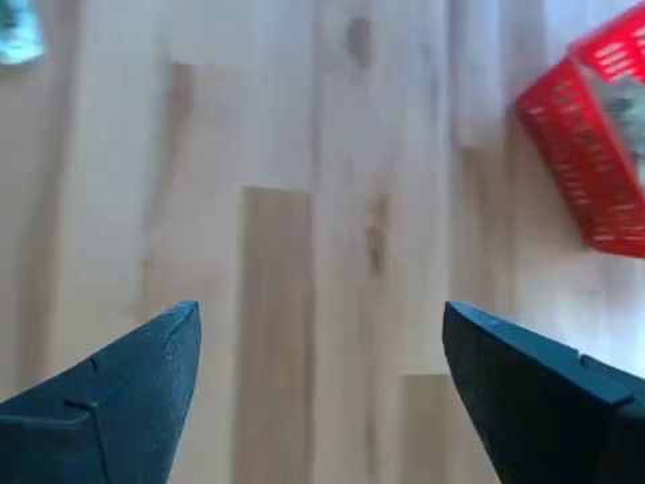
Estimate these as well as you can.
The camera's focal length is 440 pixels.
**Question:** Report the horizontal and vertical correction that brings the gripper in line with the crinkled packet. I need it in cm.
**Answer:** 13.9 cm left, then 7.5 cm up

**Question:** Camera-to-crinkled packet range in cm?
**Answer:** 19.4 cm

